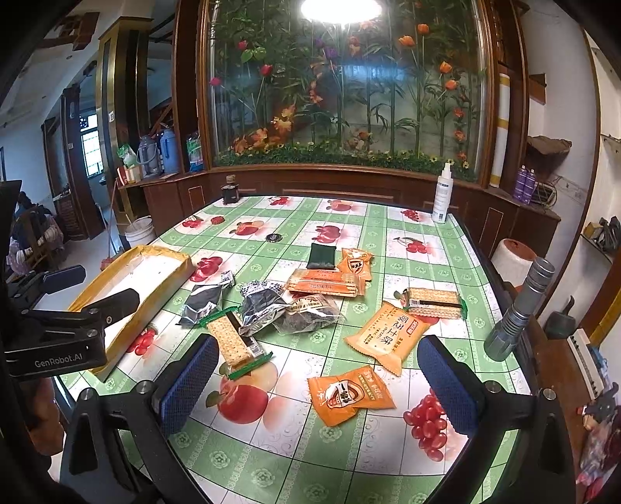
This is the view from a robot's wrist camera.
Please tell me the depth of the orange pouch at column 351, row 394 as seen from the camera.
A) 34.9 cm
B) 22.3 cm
B)
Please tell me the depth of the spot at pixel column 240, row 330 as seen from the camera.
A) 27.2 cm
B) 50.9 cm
A)
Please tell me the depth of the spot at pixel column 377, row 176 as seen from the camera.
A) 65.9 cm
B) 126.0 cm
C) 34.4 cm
B)
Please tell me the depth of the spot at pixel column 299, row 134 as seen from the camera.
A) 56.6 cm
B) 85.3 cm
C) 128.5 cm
C)
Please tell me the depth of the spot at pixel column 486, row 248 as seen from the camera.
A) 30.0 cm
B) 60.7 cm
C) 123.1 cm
C)
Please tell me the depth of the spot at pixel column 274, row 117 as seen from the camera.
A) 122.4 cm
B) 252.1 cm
A)
